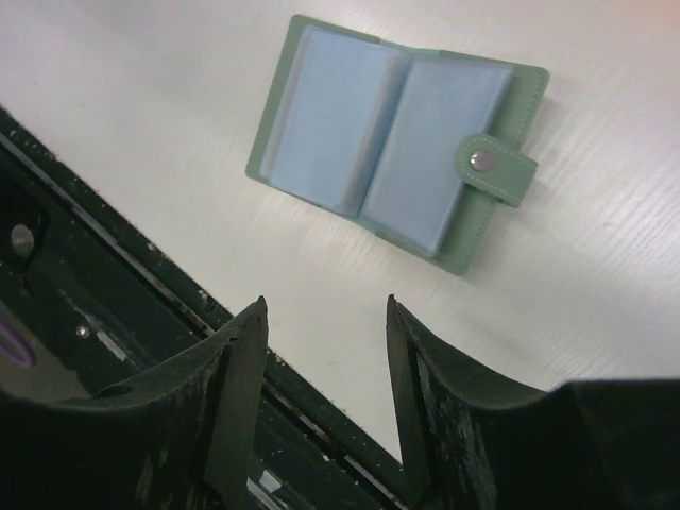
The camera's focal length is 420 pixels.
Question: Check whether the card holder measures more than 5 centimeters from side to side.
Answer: yes

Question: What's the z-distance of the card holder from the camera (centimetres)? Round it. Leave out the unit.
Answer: 23

